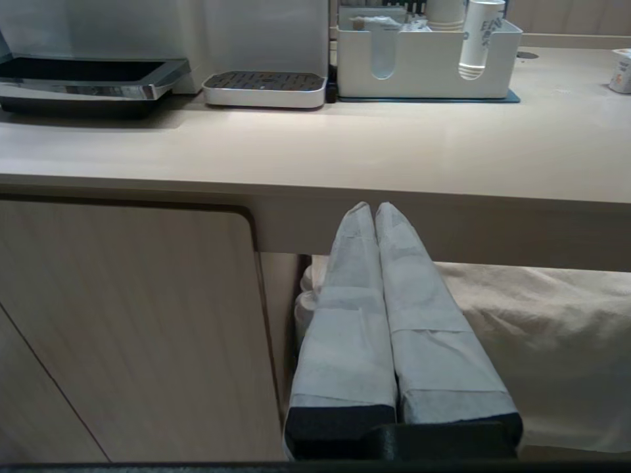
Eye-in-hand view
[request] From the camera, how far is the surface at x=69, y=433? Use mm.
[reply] 913 mm
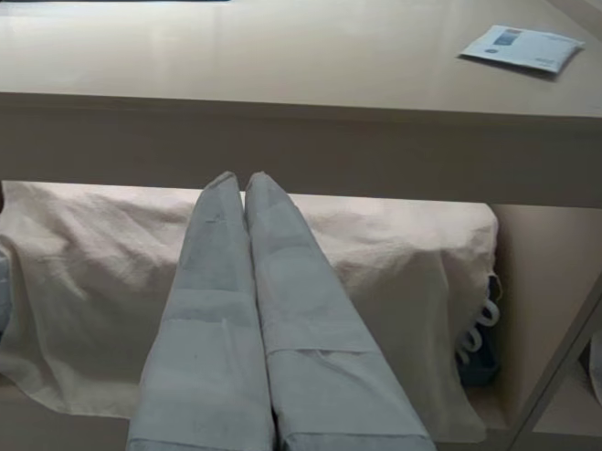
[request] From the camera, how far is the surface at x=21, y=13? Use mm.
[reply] 679 mm
